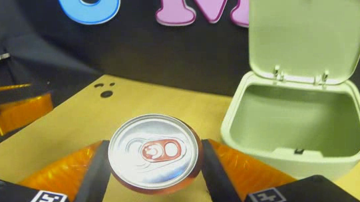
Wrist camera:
What's the as-the-crow-flies distance from the red pop can located at (154, 152) to the pale green bin located at (293, 134)?
Options: 0.231 metres | 0.404 metres
0.404 metres

depth check: the red pop can located at (154, 152) vs the point at (40, 70), which is farther
Options: the red pop can located at (154, 152) | the point at (40, 70)
the point at (40, 70)

Estimate the distance from the camera to the pale green bin located at (293, 134).
Options: 0.424 metres | 0.786 metres
0.424 metres

how far the point at (40, 70) from the point at (326, 38)
Options: 0.364 metres | 1.080 metres | 0.627 metres | 1.862 metres
1.080 metres

Depth to the point at (152, 64), please.
Options: 0.727 metres | 2.074 metres | 0.430 metres | 1.228 metres
0.727 metres

Do you think the point at (326, 38) or the point at (237, 72) is closer to the camera?
Options: the point at (237, 72) | the point at (326, 38)
the point at (326, 38)

Work out which of the point at (51, 186) and the point at (83, 159) is closer to the camera.
Options: the point at (83, 159) | the point at (51, 186)
the point at (51, 186)

